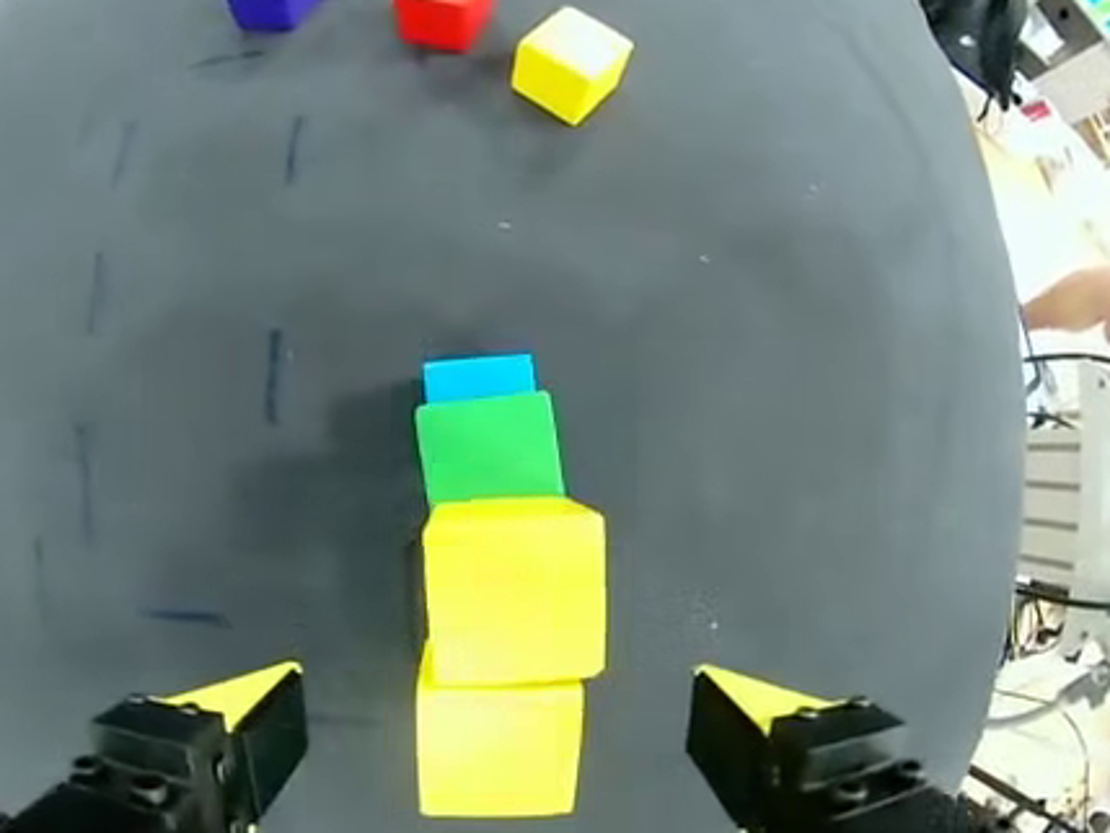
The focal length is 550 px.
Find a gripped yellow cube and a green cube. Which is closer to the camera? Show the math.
Gripped yellow cube: at (498, 748), depth ≈ 9.3 cm
Green cube: at (485, 448), depth ≈ 11.9 cm
Depths: 9.3 < 11.9
Closer to the camera: gripped yellow cube
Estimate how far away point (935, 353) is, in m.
0.192
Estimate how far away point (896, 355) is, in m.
0.190
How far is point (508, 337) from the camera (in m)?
0.178
